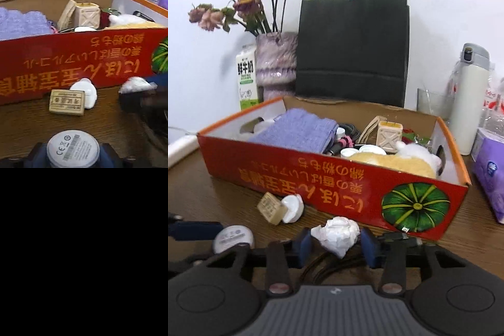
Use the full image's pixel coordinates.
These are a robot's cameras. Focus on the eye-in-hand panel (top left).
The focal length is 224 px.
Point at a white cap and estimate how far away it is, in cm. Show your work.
Position in the image: (89, 93)
Endpoints: (77, 81), (95, 103)
Size in pixels = sqrt((95 - 77)^2 + (103 - 81)^2) = 28 px
True size: about 2.7 cm
Depth = focal length * true size / size in pixels = 224 * 2.7 / 28 = 21.6 cm
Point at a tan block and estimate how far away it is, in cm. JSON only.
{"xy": [67, 102], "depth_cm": 19.9}
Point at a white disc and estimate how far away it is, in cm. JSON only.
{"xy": [73, 154], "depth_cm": 15.1}
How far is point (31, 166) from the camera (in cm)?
10.4
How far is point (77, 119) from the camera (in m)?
0.201
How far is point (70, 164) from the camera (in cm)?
14.7
